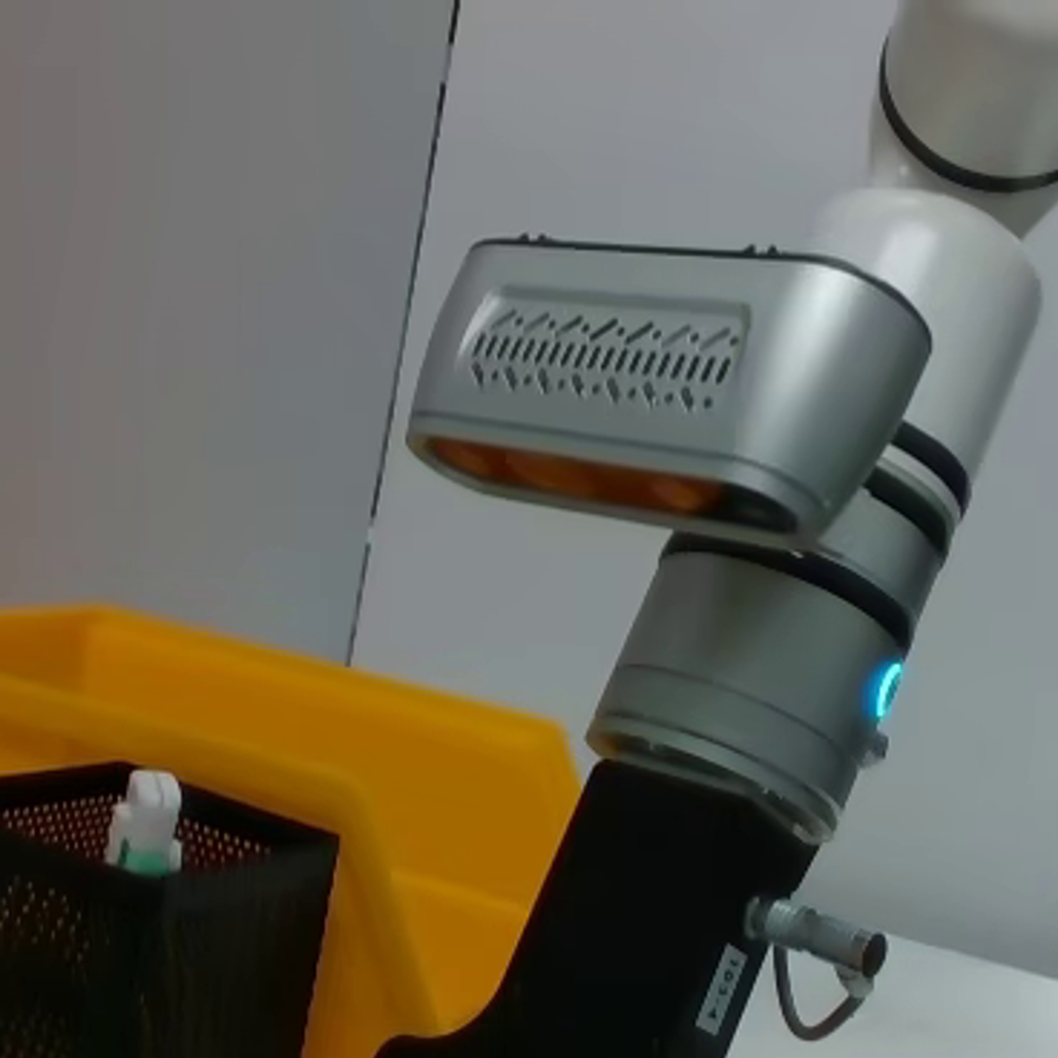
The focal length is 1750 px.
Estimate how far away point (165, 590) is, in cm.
78.1
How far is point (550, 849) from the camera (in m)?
0.56
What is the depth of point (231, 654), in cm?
59.2
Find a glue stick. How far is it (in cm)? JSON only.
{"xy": [148, 820], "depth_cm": 36.2}
